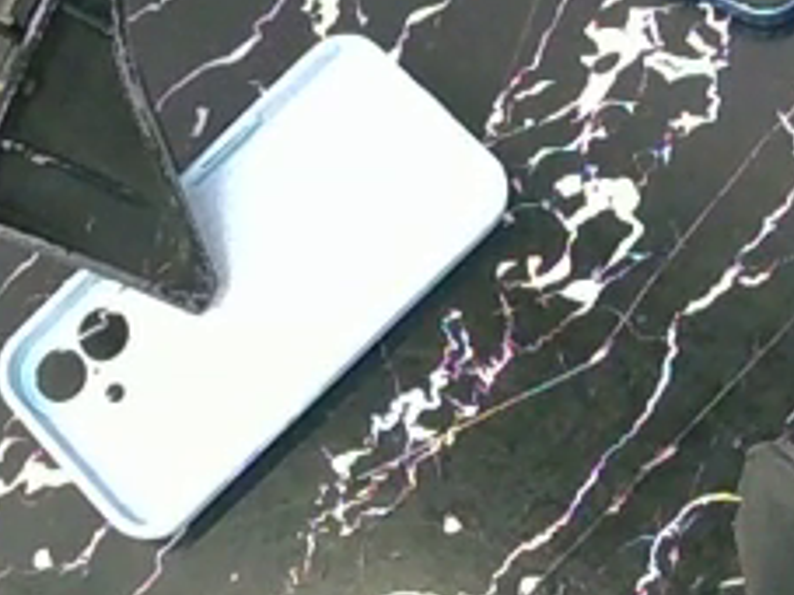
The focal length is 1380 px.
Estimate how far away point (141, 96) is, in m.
0.376
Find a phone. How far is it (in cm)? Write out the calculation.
Position in the image: (344, 194)
Endpoints: (63, 467), (438, 104)
Apparent span = sqrt((438 - 63)^2 + (467 - 104)^2) = 522 px
Physical span ≈ 15.6 cm
Distance from the camera = focal length * physical span / apparent span = 1380 * 15.6 / 522 = 41.2 cm
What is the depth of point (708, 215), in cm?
37.7
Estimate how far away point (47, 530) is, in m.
0.410
